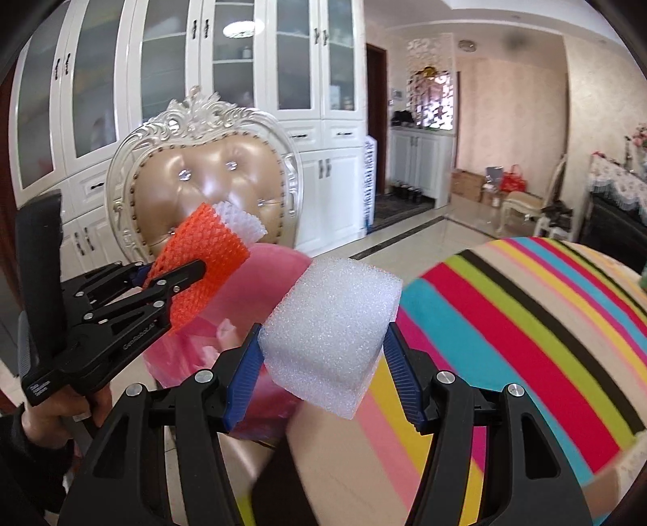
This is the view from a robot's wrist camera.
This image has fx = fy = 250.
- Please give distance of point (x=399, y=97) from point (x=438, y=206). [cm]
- 161 cm
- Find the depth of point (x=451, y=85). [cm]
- 221 cm
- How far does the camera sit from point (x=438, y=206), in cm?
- 294 cm
